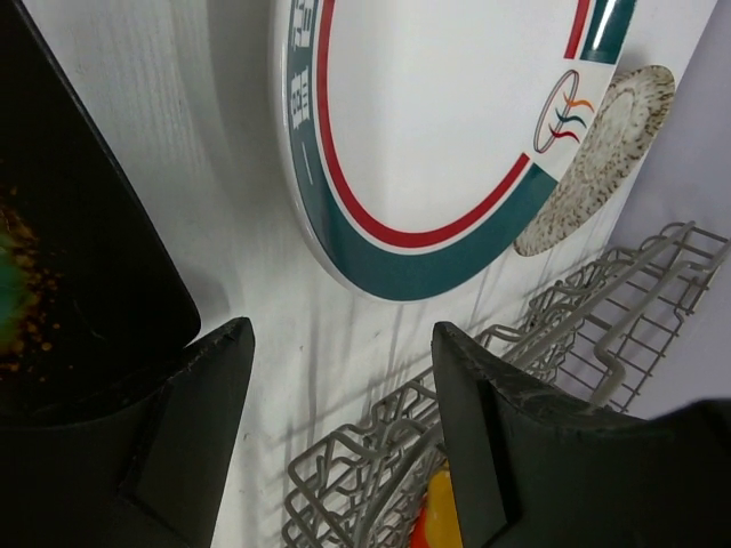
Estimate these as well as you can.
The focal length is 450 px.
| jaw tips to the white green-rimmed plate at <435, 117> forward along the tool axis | 0.08 meters |
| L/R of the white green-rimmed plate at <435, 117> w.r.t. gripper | Right |
